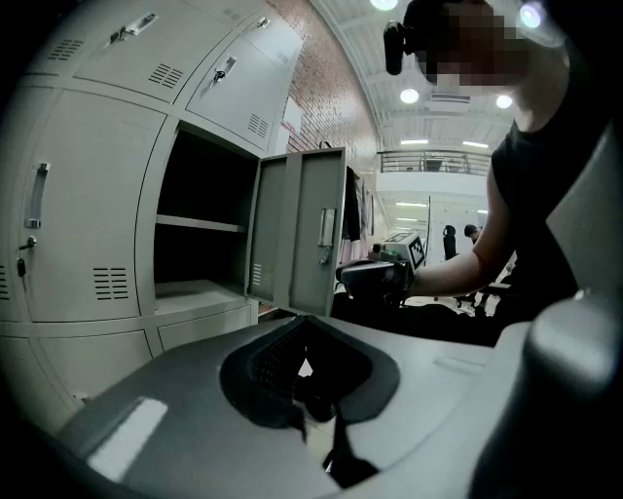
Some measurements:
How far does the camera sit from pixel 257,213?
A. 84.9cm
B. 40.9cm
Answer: B
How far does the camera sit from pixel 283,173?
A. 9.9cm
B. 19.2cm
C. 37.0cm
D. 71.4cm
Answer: C
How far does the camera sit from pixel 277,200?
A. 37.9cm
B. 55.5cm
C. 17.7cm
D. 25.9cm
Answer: A
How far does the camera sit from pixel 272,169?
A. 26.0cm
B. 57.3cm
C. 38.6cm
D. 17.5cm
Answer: C
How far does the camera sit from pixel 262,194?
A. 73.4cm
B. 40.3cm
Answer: B
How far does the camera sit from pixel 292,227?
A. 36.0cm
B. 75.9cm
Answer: A
